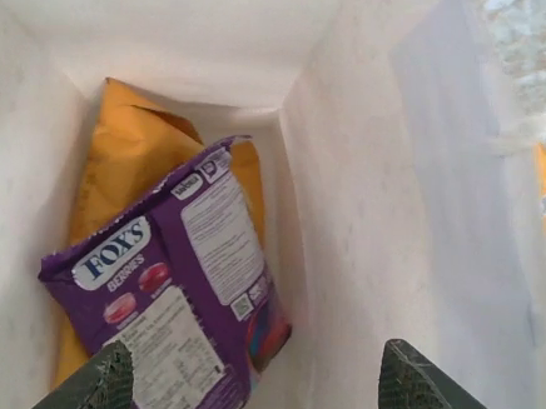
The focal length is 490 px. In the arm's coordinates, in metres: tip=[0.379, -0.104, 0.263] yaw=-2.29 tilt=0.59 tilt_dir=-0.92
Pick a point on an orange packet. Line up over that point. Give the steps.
Orange packet: at (132, 145)
Going straight down, the gripper lands at: (207, 278)
Offset right in the image ≈ -0.042 m
Offset up in the image ≈ 0.075 m
Image right, in the arm's axes = (cos(yaw), sin(yaw)) = (cos(-2.29), sin(-2.29)) = (-0.659, -0.752)
Image up, in the arm's axes = (-sin(yaw), cos(yaw)) = (0.752, -0.659)
Move = offset right · image right + offset up · image up = -0.042 · (-0.659, -0.752) + 0.075 · (0.752, -0.659) = (0.084, -0.018) m
New position = tip + move = (0.379, -0.104) + (0.084, -0.018) = (0.463, -0.122) m
Distance to move = √(0.084² + (-0.018)²) = 0.086 m
Lined up already (within 0.02 m)? 0.086 ≥ 0.02, so no
